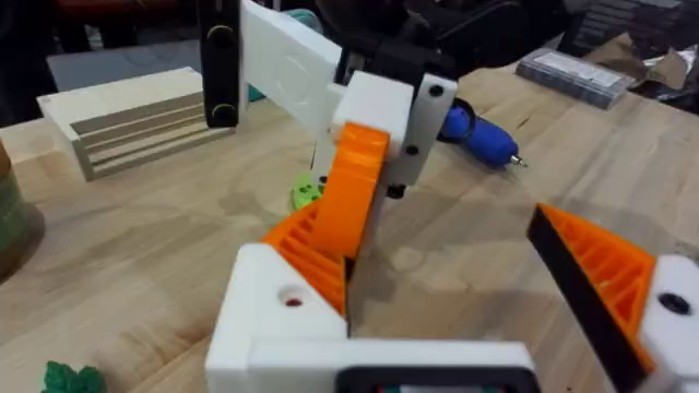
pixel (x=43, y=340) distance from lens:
0.29 metres
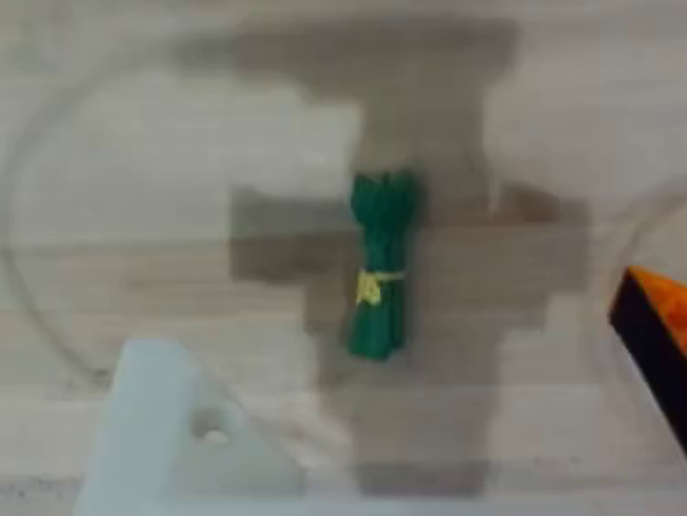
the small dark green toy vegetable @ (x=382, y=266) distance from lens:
0.34 metres
